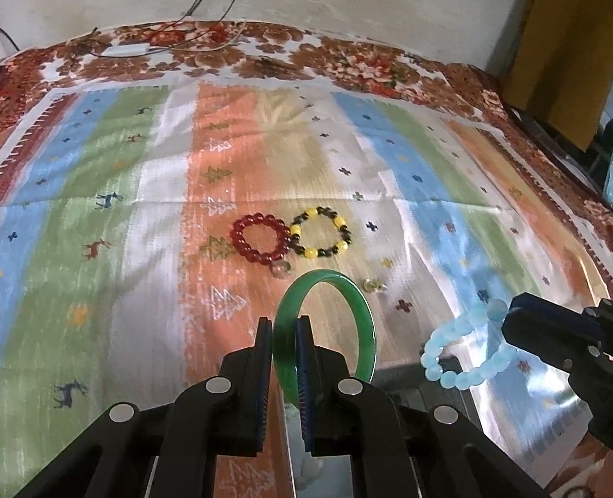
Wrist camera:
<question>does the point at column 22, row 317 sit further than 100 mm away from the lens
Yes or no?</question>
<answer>yes</answer>
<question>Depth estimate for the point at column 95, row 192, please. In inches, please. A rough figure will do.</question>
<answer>13 in</answer>
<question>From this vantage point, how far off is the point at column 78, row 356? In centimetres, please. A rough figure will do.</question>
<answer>20 cm</answer>
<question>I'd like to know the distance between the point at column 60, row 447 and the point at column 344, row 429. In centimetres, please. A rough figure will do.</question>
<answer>24 cm</answer>
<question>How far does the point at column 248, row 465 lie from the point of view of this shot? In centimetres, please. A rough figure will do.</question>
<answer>19 cm</answer>
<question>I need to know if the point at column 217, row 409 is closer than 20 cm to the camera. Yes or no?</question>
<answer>yes</answer>
